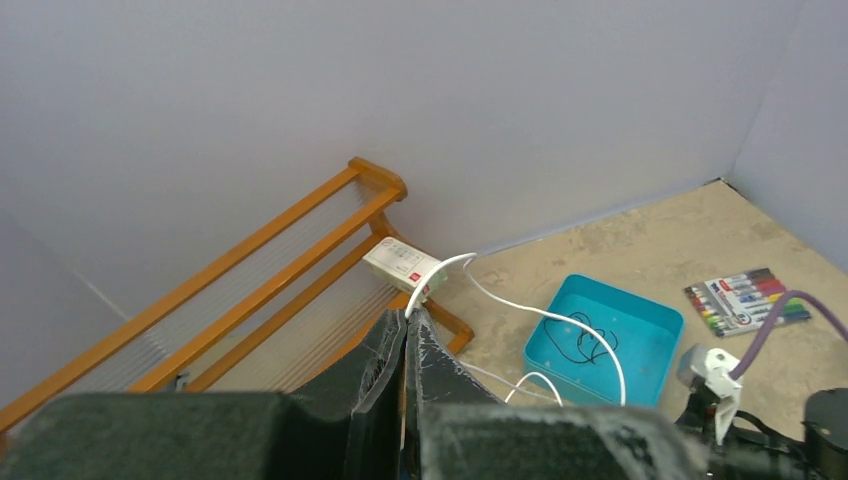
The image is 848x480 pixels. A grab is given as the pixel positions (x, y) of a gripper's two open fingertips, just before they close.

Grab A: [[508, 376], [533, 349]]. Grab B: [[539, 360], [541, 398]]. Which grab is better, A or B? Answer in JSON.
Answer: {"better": "B", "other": "blocked"}

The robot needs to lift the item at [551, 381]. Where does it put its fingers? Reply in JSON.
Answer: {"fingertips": [[538, 398], [561, 368]]}

